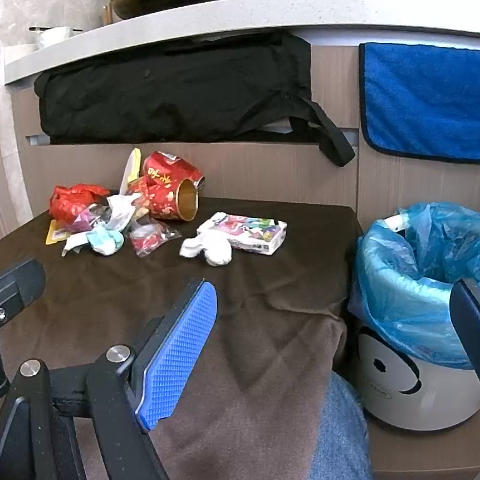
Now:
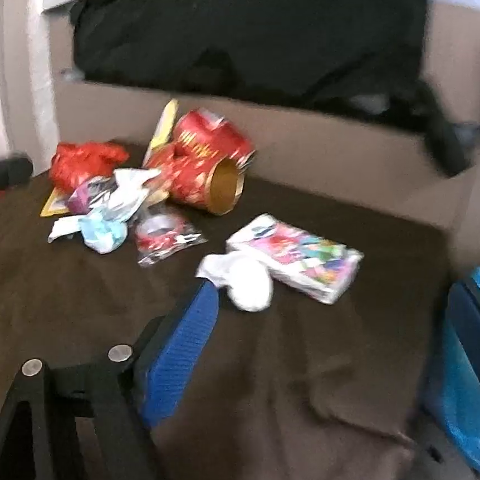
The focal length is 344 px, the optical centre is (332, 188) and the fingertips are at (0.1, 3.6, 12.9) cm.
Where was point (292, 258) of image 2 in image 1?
[242, 230]
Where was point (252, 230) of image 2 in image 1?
[212, 221]
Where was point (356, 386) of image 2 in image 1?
[297, 292]
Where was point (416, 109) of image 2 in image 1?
[312, 123]
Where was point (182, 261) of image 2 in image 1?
[168, 248]
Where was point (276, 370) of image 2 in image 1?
[243, 290]
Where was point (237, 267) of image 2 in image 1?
[206, 241]
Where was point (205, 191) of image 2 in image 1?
[175, 204]
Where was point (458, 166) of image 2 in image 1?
[347, 158]
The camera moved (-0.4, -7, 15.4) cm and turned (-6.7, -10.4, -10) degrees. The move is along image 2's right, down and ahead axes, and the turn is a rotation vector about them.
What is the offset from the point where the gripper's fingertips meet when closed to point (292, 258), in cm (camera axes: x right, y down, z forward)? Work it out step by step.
Same point in image 1: (242, 230)
Lens distortion: small
Without the rotation = (242, 230) rotated by (6.7, 10.4, 10) degrees = (304, 179)
Parallax in y = 179 - 258 = -79 px
Pixels from centre = 179 - 188 = -9 px
Depth = (focal length * move down - pixels from centre * move ahead) / parallax = (344 * (-7) - (-9) * 15.4) / (-79) = (-2408 - (-138.6)) / (-79) = -2269.4 / (-79) = 28.7 cm
Right of the camera = (x - centre x) * depth / focal length = (292 - 332) * 28.7 / 344 = -3.3 cm
Down from the camera = (y - centre y) * depth / focal length = (258 - 188) * 28.7 / 344 = 5.8 cm
Offset = (right, down, depth) - fingertips = (-3.3, 5.8, 28.7) - (0.1, 3.6, 12.9) = (-3.4, 2.2, 15.8) cm
Would closing now pinch that exact spot? no
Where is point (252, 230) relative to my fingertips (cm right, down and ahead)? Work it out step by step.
Same point in image 1: (212, 221)
Lens distortion: small
Without the rotation = (212, 221) rotated by (6.7, 10.4, 10) degrees = (278, 165)
Parallax in y = 165 - 230 = -65 px
Pixels from centre = 165 - 188 = -23 px
Depth = (focal length * move down - pixels from centre * move ahead) / parallax = (344 * (-7) - (-23) * 15.4) / (-65) = (-2408 - (-354.2)) / (-65) = -2053.8 / (-65) = 31.6 cm
Right of the camera = (x - centre x) * depth / focal length = (252 - 332) * 31.6 / 344 = -7.3 cm
Down from the camera = (y - centre y) * depth / focal length = (230 - 188) * 31.6 / 344 = 3.9 cm
Offset = (right, down, depth) - fingertips = (-7.3, 3.9, 31.6) - (0.1, 3.6, 12.9) = (-7.4, 0.3, 18.7) cm
Would closing now pinch that exact spot? no
